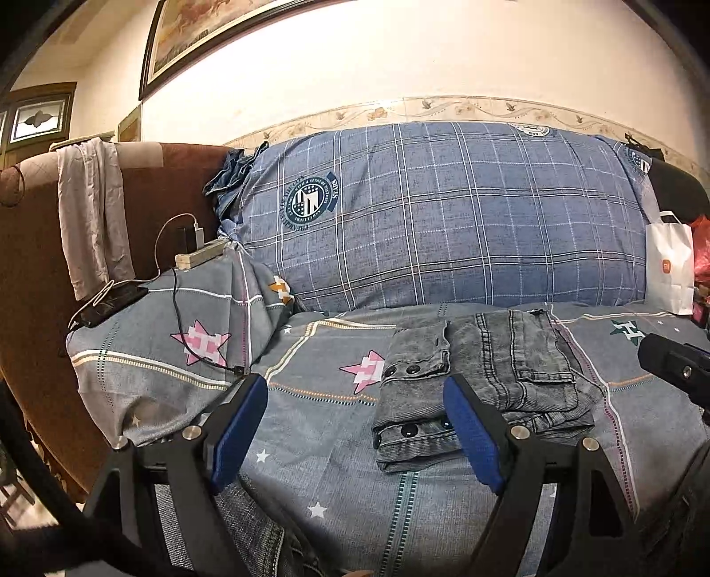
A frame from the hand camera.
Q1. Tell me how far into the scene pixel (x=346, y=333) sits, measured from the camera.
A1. The z-distance from the camera to pixel (x=346, y=333) is 48.3 centimeters.

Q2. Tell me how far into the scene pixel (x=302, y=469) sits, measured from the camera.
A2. The z-distance from the camera to pixel (x=302, y=469) is 22.7 centimeters.

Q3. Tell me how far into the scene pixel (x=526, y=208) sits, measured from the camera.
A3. The z-distance from the camera to pixel (x=526, y=208) is 50.2 centimeters.

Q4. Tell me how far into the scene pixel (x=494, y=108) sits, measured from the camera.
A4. The z-distance from the camera to pixel (x=494, y=108) is 65.6 centimeters.

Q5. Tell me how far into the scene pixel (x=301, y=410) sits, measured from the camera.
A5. The z-distance from the camera to pixel (x=301, y=410) is 30.7 centimeters.

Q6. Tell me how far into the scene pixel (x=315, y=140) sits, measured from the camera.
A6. The z-distance from the camera to pixel (x=315, y=140) is 64.4 centimeters.

